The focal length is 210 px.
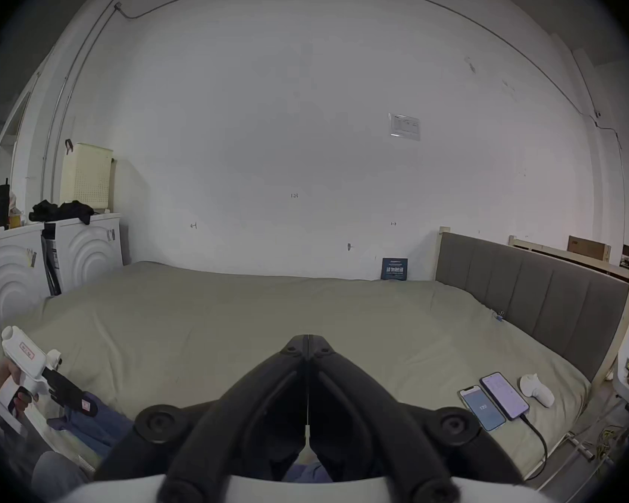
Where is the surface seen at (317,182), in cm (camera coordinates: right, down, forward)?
(1.7, -40.0, 118.0)

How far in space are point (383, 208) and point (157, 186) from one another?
1.500 metres

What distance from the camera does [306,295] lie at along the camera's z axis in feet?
3.101

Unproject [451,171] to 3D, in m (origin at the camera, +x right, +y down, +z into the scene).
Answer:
(0.936, -0.537, 1.182)

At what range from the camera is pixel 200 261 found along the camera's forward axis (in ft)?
4.065

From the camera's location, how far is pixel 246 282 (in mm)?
1044

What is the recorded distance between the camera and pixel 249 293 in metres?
0.917

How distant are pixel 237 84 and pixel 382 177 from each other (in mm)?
1129

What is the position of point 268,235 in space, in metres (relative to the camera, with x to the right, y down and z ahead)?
(-0.269, -0.096, 1.224)

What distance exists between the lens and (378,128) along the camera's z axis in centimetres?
112.5

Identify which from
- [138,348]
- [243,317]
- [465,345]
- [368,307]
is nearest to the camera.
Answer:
[138,348]

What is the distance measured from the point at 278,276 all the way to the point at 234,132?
0.919 meters

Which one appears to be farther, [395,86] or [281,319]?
[395,86]

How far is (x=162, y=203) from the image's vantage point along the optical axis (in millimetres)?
1163

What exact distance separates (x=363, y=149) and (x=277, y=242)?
0.763 metres

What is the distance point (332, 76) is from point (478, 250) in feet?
4.315

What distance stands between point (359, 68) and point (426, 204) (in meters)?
1.015

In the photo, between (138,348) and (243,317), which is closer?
(138,348)

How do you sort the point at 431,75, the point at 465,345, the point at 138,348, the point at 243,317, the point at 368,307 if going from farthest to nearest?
the point at 431,75 > the point at 368,307 > the point at 243,317 > the point at 465,345 > the point at 138,348

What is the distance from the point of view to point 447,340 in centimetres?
56.6

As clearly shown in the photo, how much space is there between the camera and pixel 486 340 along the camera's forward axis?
1.687 ft

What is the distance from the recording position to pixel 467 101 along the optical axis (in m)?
1.073

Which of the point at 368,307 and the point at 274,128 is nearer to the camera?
the point at 368,307
